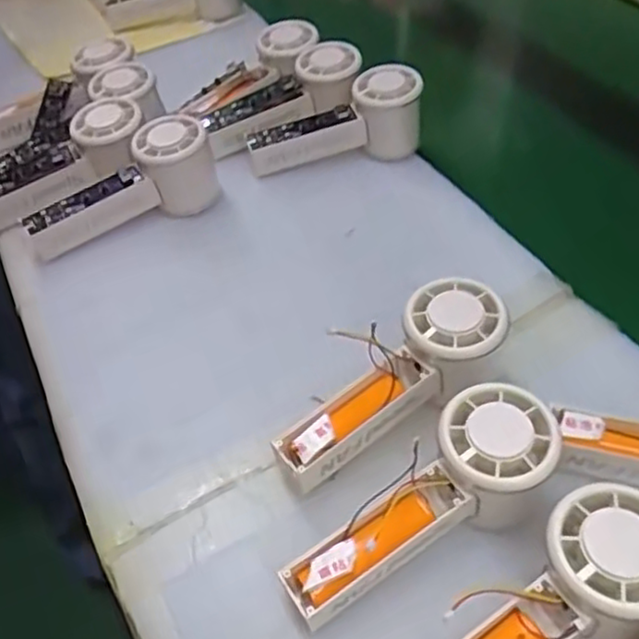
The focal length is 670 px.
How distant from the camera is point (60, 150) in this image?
0.521m

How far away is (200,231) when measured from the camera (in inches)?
20.25

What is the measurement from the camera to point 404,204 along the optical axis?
53.1cm

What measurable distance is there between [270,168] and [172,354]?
0.656 ft

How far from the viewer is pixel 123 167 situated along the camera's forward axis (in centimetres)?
51.5

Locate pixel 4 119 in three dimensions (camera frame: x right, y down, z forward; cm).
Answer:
(-27.6, -17.5, 59.0)

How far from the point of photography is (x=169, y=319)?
45.2 cm

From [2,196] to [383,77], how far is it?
31.6 centimetres

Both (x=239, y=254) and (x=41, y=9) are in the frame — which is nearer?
(x=239, y=254)

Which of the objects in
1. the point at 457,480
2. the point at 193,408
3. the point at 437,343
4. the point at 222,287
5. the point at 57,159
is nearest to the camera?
the point at 457,480

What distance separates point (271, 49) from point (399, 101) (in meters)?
0.147

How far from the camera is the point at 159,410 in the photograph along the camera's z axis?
1.357 ft

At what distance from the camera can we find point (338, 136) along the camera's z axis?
56.4cm

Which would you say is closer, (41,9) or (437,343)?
(437,343)

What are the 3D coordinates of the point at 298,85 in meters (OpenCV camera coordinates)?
(-0.018, -0.202, 0.582)

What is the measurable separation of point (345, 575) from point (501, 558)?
86 mm

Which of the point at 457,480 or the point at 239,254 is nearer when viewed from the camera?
the point at 457,480

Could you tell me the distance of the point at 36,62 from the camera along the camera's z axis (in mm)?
723

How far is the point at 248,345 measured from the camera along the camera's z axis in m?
0.447

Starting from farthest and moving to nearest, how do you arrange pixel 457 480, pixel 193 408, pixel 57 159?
pixel 57 159 → pixel 193 408 → pixel 457 480

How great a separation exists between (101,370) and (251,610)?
188mm

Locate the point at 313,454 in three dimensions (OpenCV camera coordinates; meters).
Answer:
(-0.003, 0.071, 0.354)

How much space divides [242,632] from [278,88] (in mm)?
435
